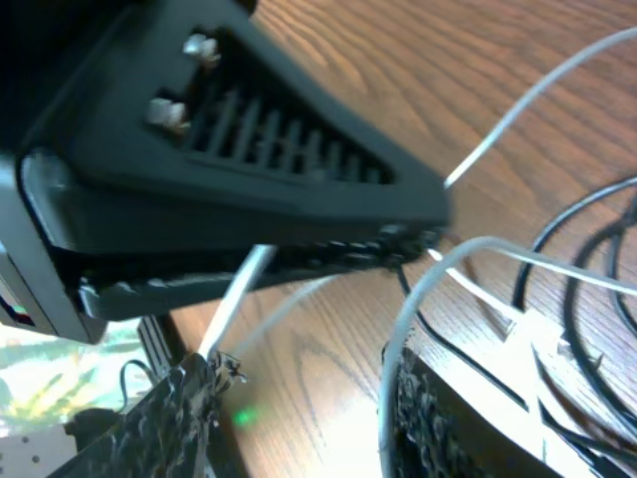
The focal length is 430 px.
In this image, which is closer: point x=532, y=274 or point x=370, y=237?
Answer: point x=370, y=237
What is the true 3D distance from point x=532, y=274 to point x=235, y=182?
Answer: 0.239 metres
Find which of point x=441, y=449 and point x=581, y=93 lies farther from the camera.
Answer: point x=581, y=93
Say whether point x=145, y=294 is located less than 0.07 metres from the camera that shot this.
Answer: no
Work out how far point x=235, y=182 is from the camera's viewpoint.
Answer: 0.070 metres
